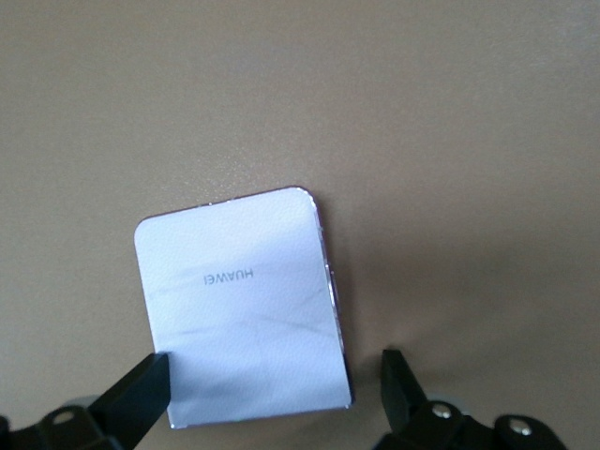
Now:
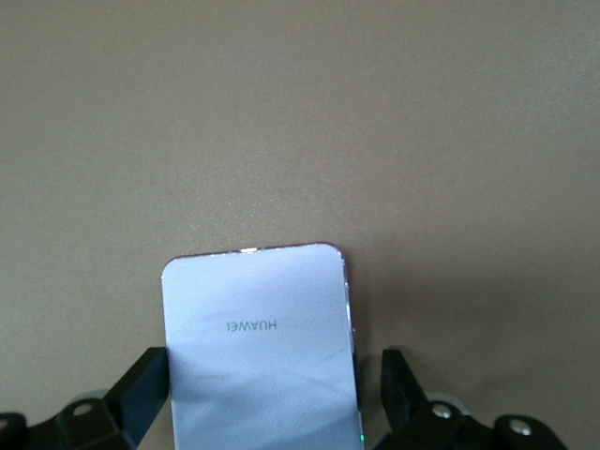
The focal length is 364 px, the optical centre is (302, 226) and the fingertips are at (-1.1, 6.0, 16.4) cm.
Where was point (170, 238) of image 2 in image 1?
[141, 201]
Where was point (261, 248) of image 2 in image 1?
[230, 199]
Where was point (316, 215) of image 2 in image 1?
[287, 163]
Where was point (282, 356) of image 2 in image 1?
[262, 304]
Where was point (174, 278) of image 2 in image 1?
[147, 238]
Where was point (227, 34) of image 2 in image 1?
out of view
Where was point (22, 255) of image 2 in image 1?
out of view
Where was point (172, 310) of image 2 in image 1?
[148, 270]
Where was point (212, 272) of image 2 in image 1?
[183, 227]
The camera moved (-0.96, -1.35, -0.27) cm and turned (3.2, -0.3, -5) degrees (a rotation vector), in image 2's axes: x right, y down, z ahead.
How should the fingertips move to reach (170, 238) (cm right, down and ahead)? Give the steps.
Same point in image 1: (141, 201)
Lens distortion: small
With the camera's turn undone = (141, 201) rotated by (-3.2, 0.3, 5) degrees = (146, 208)
Parallax in y = 208 - 238 = -30 px
Pixels from centre = 208 - 226 = -18 px
Depth = (focal length * move down - pixels from centre * move ahead) / parallax = (364 * (-1.35) - (-18) * (-0.27)) / (-30) = (-491.4 - 4.86) / (-30) = -496.26 / (-30) = 16.5 cm
Right of the camera = (x - centre x) * depth / focal length = (170 - 302) * 16.5 / 364 = -6.0 cm
Down from the camera = (y - centre y) * depth / focal length = (238 - 226) * 16.5 / 364 = 0.5 cm
Offset = (right, down, depth) - fingertips = (-6.0, 0.5, 16.5) - (-1.1, 6.0, 16.4) = (-4.9, -5.5, 0.1) cm
If I closed now, would that point be between the fingertips? no
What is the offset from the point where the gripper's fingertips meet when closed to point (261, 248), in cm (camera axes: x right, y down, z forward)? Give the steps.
Same point in image 1: (230, 199)
Lens distortion: small
With the camera's turn undone = (230, 199) rotated by (-3.2, 0.3, 5) degrees = (234, 213)
Parallax in y = 213 - 248 = -35 px
Pixels from centre = 213 - 226 = -13 px
Depth = (focal length * move down - pixels from centre * move ahead) / parallax = (364 * (-1.35) - (-13) * (-0.27)) / (-35) = (-491.4 - 3.51) / (-35) = -494.91 / (-35) = 14.1 cm
Right of the camera = (x - centre x) * depth / focal length = (261 - 302) * 14.1 / 364 = -1.6 cm
Down from the camera = (y - centre y) * depth / focal length = (248 - 226) * 14.1 / 364 = 0.9 cm
Offset = (right, down, depth) - fingertips = (-1.6, 0.9, 14.1) - (-1.1, 6.0, 16.4) = (-0.5, -5.1, -2.3) cm
If I closed now, would that point be between the fingertips? no
